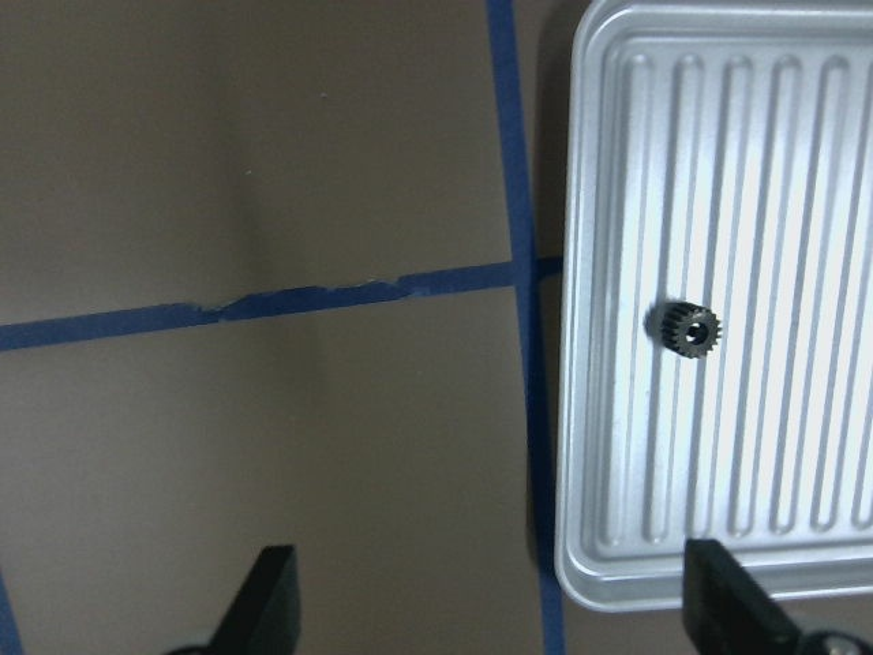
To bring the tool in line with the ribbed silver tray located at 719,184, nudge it right.
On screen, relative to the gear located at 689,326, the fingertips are lower.
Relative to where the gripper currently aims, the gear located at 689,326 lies 8.7cm to the right and 4.7cm up.
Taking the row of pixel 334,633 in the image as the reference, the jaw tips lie above it.
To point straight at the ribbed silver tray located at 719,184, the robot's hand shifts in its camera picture up.
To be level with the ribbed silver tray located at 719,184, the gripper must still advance 10.6cm.
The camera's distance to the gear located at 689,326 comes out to 25.3cm.
